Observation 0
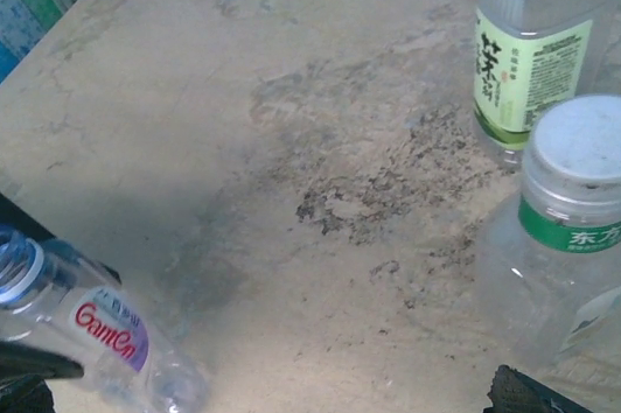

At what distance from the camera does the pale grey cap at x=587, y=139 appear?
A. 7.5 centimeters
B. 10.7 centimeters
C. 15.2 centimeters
C. 15.2 centimeters
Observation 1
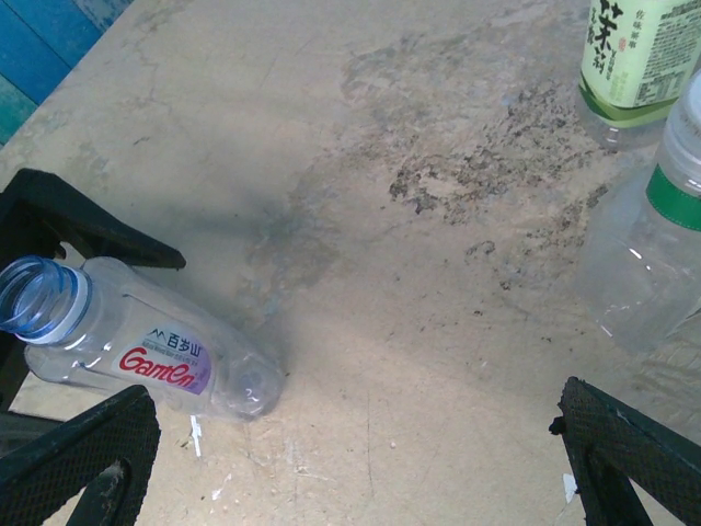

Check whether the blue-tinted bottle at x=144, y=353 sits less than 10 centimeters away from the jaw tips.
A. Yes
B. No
B. No
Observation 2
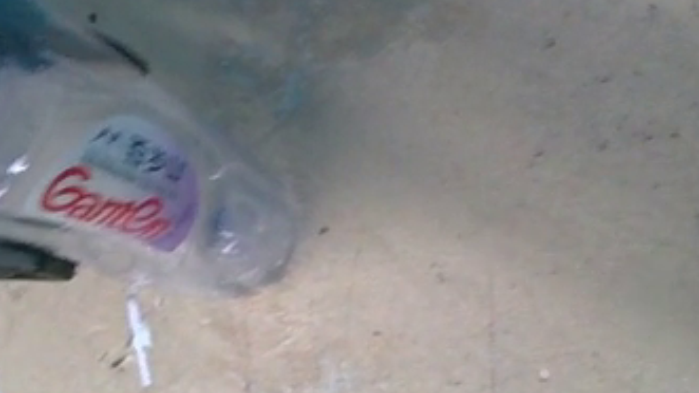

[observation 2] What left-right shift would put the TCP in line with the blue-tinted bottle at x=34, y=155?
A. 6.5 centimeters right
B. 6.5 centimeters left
B. 6.5 centimeters left
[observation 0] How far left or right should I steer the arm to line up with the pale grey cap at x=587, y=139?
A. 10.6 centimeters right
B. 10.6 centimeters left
A. 10.6 centimeters right
